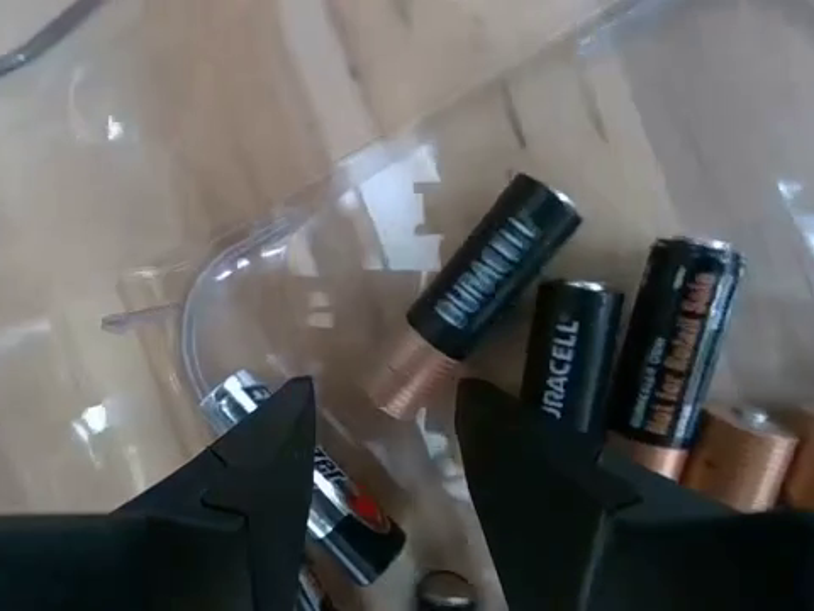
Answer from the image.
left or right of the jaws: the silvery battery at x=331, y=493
Left, that's it.
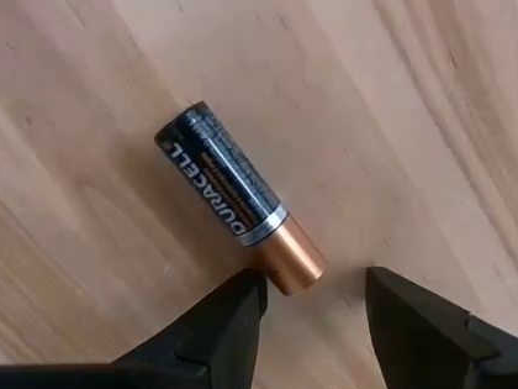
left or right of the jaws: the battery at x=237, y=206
Left, that's it.
